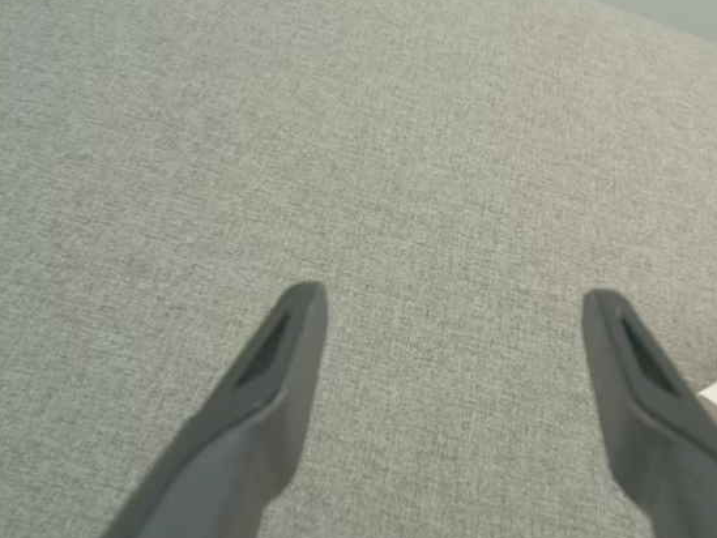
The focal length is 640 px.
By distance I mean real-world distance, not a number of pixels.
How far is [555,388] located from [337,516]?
0.08 metres

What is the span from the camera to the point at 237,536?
73 mm

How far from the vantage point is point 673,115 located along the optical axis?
0.32m

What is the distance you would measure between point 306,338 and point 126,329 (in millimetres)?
121

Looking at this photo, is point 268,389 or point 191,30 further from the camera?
point 191,30

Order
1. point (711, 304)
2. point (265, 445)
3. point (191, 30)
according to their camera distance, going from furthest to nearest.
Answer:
point (191, 30)
point (711, 304)
point (265, 445)

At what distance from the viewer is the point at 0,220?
0.21 m

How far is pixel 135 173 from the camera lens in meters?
0.23

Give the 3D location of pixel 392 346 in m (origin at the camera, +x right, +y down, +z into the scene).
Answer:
(0.012, 0.025, 0.207)

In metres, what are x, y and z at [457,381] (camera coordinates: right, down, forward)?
(0.033, 0.036, 0.203)

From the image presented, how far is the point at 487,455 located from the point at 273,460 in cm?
12.5

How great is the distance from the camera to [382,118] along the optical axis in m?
0.27

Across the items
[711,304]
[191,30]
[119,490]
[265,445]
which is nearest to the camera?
[265,445]

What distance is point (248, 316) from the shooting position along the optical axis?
20.6 centimetres

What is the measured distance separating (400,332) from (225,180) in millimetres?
86

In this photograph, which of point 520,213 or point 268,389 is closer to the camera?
point 268,389

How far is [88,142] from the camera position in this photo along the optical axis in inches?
9.41

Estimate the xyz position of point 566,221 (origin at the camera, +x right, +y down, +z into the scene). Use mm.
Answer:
(86, -20, 253)

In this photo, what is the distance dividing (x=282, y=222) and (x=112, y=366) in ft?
0.24

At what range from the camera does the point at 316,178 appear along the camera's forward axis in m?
0.24

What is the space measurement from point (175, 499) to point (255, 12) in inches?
11.03

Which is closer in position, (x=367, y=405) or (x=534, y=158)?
(x=367, y=405)

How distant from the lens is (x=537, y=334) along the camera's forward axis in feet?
0.72
